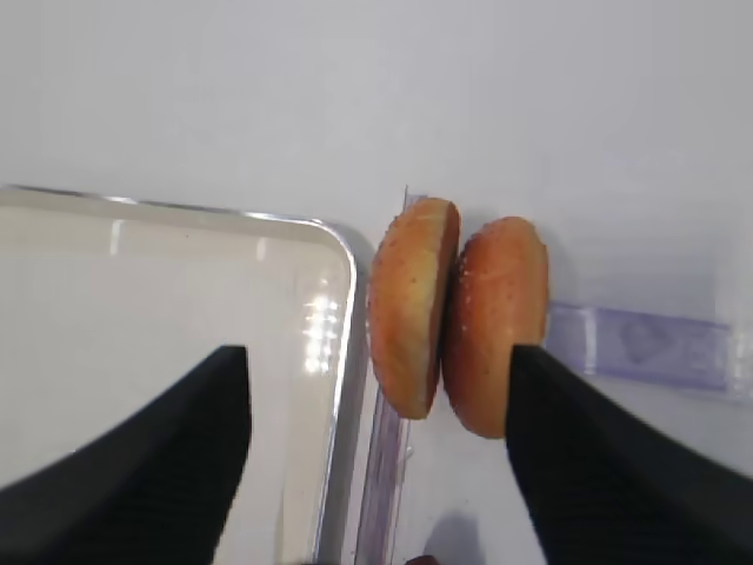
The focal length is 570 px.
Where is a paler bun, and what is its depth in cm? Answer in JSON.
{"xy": [412, 306], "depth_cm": 19.7}
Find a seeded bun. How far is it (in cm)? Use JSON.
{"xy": [497, 325], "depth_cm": 20.8}
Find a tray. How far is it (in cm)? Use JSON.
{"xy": [335, 353], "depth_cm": 31.0}
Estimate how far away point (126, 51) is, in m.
0.344
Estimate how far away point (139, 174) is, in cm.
33.6
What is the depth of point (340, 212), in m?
0.317
